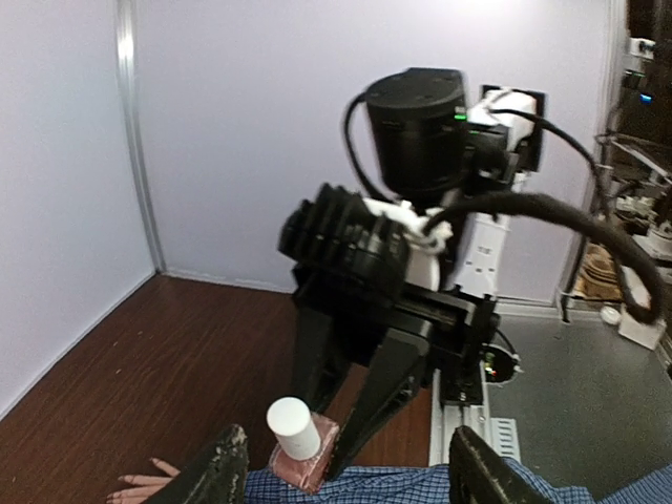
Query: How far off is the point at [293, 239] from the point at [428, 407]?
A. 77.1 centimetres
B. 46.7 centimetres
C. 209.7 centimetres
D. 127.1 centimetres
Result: B.
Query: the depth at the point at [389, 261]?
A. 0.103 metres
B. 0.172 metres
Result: A.
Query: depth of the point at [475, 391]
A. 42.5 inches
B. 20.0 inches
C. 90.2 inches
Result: B.
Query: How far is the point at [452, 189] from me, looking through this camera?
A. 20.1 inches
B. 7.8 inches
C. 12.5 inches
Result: B.
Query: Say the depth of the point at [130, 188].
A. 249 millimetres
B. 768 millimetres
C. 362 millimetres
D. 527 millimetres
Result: B.
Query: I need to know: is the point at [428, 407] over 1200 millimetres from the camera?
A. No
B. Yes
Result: A.
